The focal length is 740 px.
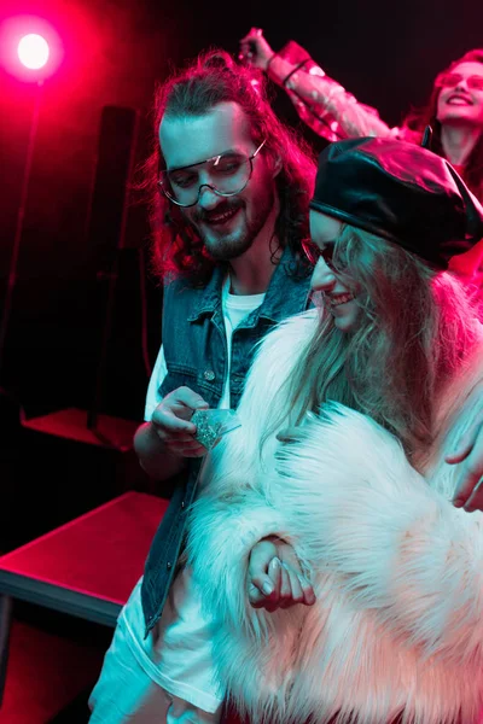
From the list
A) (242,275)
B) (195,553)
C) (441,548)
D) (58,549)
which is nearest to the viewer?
(441,548)

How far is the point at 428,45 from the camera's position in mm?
2678

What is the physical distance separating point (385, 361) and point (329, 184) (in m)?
0.28

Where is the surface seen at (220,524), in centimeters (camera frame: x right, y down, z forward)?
(-3, 25, 116)

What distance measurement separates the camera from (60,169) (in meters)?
3.26

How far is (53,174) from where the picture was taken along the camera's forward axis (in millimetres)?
3270

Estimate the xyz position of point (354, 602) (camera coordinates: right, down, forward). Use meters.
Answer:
(0.16, 0.34, 1.06)

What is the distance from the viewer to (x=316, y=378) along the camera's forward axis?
3.92ft

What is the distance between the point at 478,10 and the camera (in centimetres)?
264

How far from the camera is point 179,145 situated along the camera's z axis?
4.85 feet

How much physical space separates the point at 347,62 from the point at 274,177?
53.8 inches

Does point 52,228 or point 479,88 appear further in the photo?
point 52,228

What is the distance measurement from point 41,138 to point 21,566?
1.93 m

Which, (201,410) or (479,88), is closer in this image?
(201,410)

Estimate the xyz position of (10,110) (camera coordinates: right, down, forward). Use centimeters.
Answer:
(-103, -112, 329)

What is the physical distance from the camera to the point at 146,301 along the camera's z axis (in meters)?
3.13

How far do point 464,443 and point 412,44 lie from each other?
2163mm

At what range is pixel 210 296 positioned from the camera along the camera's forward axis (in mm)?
1605

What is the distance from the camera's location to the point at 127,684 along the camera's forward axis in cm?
151

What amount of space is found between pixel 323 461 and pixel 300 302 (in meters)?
0.49

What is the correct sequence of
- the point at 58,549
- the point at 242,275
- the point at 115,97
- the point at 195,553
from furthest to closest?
the point at 115,97 > the point at 58,549 > the point at 242,275 > the point at 195,553

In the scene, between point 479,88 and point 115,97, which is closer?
point 479,88

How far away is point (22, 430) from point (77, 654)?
0.95 metres
